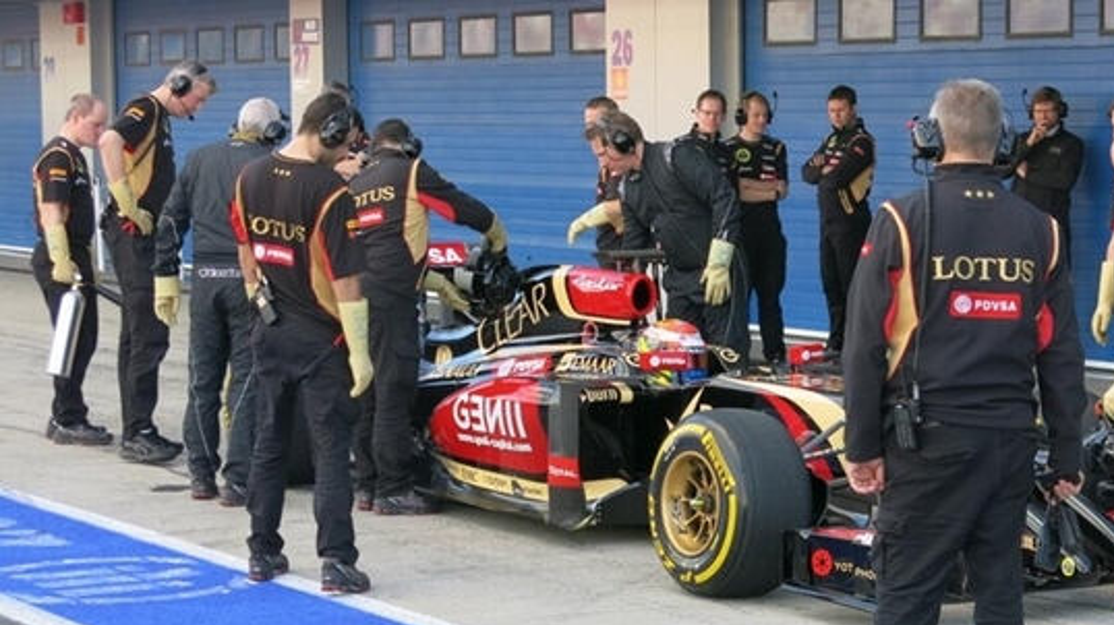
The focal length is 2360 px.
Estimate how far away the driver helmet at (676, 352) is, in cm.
973.4
